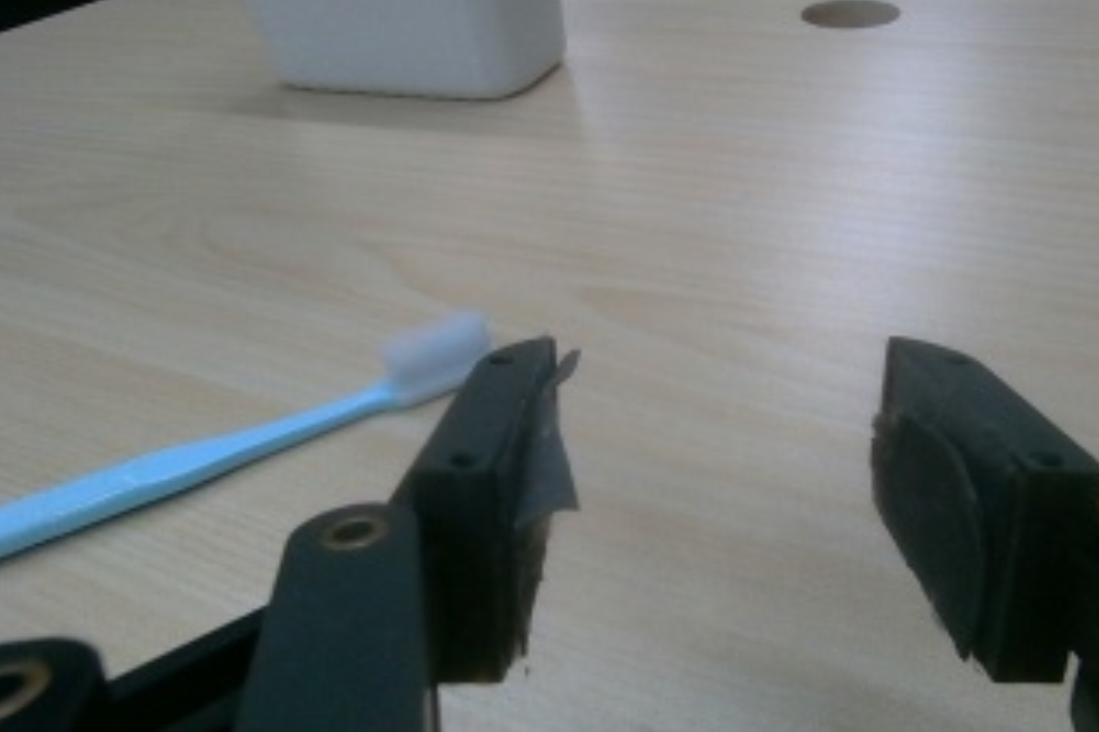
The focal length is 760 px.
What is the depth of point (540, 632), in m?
0.137
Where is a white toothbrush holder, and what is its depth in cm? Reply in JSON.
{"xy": [411, 8], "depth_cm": 31.3}
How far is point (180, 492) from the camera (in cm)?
17.1
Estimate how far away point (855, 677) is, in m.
0.126
